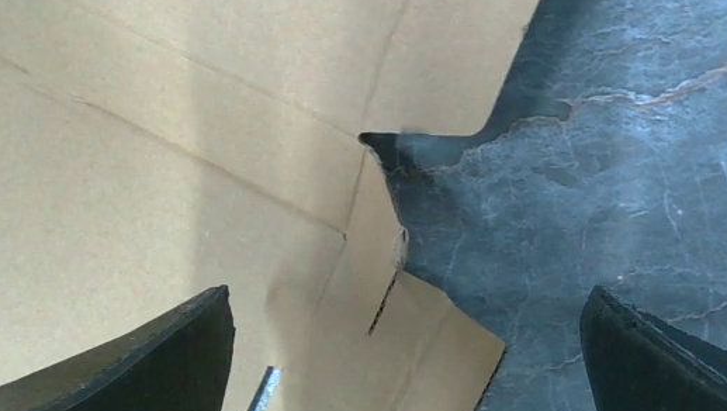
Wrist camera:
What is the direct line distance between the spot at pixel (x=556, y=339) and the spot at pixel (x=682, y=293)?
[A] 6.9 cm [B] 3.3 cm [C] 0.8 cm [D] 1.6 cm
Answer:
B
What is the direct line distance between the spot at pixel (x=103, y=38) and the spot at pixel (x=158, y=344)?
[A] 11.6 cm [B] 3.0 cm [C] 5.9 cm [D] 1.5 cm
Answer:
A
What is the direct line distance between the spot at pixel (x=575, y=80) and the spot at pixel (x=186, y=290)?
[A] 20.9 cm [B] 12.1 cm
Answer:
B
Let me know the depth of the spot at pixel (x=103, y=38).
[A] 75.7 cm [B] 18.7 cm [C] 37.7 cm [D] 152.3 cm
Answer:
B
